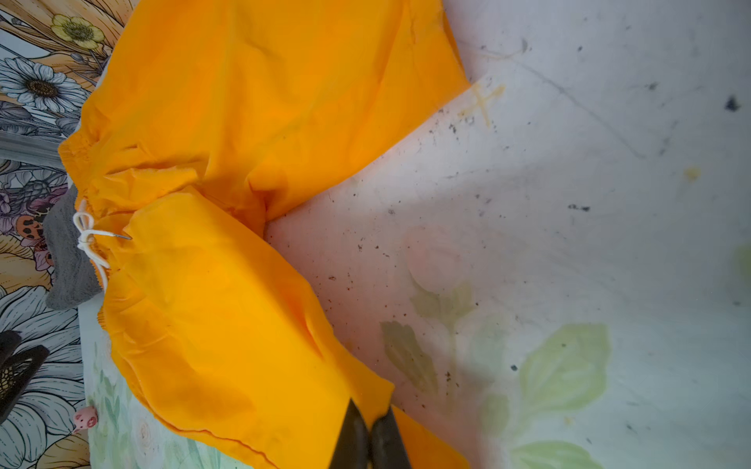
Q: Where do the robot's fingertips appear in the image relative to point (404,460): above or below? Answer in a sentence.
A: In the image, the robot's fingertips are above point (404,460).
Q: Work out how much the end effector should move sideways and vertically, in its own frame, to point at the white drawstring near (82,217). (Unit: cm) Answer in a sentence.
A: It's 33.8 centimeters left and 2.3 centimeters down in the gripper's frame.
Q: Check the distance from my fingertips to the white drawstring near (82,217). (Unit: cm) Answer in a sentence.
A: The white drawstring near (82,217) lies roughly 41.3 centimeters from the fingertips.
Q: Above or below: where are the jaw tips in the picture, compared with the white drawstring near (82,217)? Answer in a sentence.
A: The jaw tips appear below the white drawstring near (82,217) in the picture.
